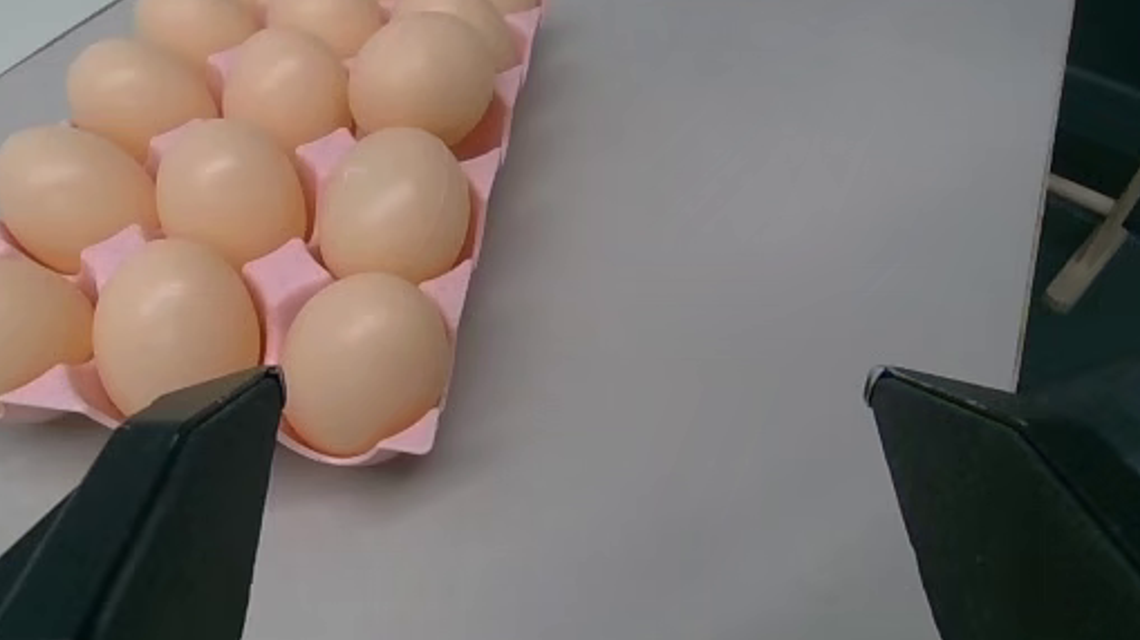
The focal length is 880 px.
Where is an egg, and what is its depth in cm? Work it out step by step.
Location: (366, 350)
Endpoints: (320, 293), (400, 430)
Size in pixels = sqrt((400 - 320)^2 + (430 - 293)^2) = 159 px
Real size ≈ 3.7 cm
Distance = focal length * real size / size in pixels = 880 * 3.7 / 159 = 20.5 cm
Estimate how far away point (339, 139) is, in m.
0.253
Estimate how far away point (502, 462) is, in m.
0.219
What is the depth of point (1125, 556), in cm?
6.3
